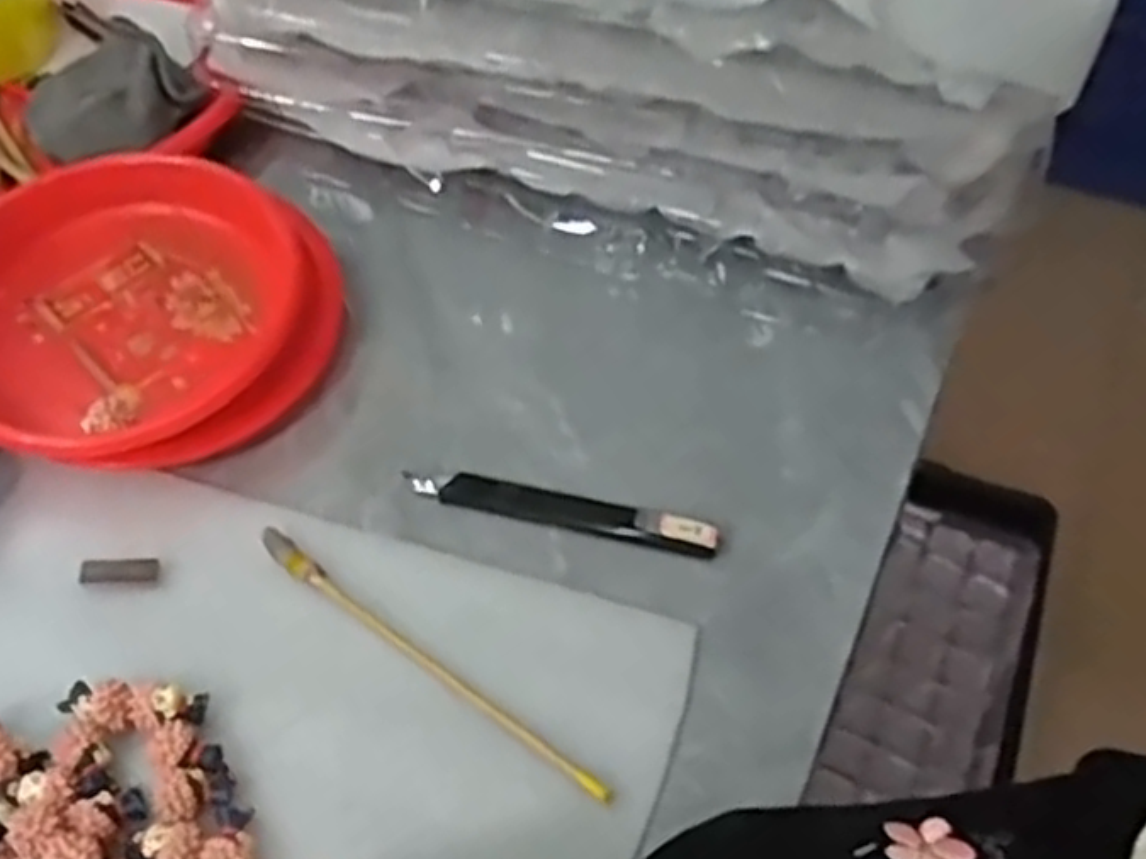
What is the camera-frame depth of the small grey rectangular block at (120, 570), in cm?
46.7
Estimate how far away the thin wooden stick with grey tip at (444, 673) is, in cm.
43.4
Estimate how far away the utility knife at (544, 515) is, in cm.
46.8
